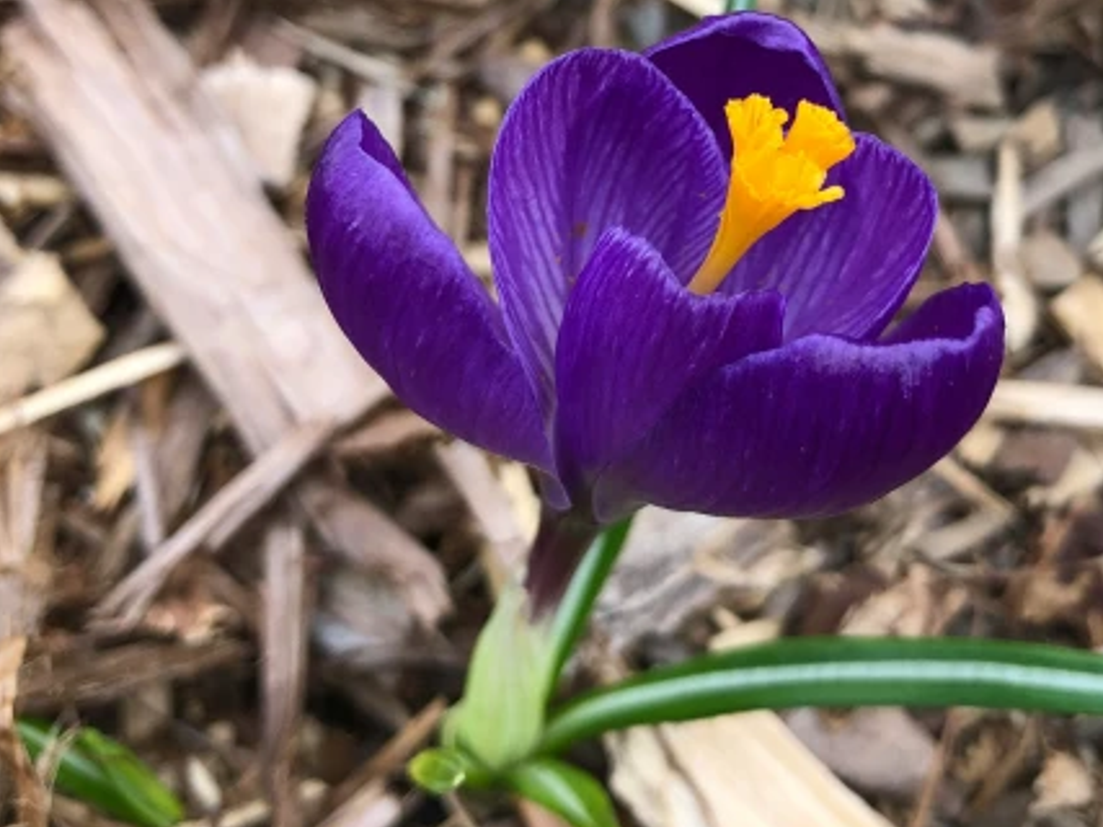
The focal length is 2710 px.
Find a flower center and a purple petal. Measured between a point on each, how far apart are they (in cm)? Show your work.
Flower center: at (771, 177), depth ≈ 21.5 cm
Purple petal: at (822, 419), depth ≈ 20.6 cm
Offset in the image plane ≈ 1.9 cm
Depth offset = 21.5 - 20.6 = 0.9 cm
Total distance = √(offset in the image plane² + depth offset²) = √(1.9² + 0.9²) = 2.1 cm
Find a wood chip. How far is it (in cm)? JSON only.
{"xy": [187, 205], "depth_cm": 28.6}
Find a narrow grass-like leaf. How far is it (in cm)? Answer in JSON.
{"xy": [928, 683], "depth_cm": 23.7}
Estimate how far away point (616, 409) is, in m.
0.213
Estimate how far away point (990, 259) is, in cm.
30.8
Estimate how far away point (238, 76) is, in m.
0.301
